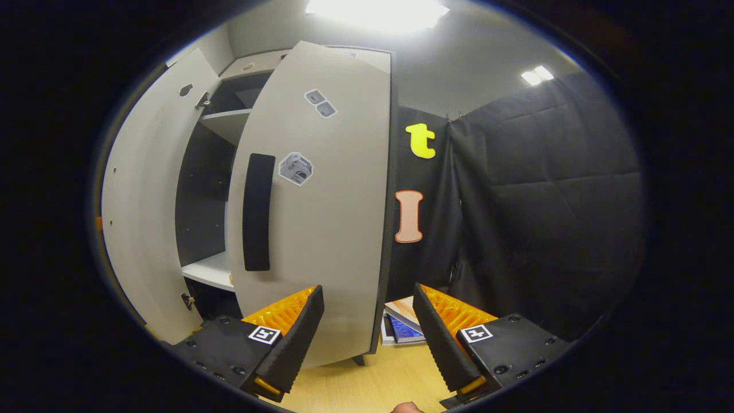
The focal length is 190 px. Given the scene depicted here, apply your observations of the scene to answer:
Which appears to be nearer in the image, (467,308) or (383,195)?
(467,308)

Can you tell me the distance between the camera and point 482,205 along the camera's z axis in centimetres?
82.9

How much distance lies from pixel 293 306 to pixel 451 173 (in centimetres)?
119.5

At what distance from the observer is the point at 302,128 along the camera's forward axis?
26.4cm

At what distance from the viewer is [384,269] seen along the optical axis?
1.112 feet

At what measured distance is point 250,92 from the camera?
0.40 m

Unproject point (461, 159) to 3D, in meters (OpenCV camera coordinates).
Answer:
(0.586, -0.366, 1.013)

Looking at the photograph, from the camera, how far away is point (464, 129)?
970 mm

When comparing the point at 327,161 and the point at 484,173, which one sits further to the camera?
the point at 484,173

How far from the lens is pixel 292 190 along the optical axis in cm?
26.4

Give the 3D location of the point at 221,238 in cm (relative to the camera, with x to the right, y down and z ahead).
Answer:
(-51.8, 11.0, 48.7)

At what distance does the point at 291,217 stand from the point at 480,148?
102.5 centimetres

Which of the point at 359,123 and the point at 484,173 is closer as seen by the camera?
the point at 359,123

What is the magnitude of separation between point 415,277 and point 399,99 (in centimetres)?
135.9

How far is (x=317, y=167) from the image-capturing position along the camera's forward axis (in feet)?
0.92

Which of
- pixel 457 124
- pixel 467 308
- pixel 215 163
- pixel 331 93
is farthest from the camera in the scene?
pixel 457 124

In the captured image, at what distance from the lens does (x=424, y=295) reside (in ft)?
0.40

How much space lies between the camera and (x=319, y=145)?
278 millimetres

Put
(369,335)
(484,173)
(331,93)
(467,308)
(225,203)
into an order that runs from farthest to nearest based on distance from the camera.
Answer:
(484,173)
(225,203)
(369,335)
(331,93)
(467,308)

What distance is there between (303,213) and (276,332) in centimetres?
22.5

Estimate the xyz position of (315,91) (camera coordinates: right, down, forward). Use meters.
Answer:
(-0.101, -0.257, 0.268)

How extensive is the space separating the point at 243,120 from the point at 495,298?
1.25m

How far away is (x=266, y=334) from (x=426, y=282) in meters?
1.12
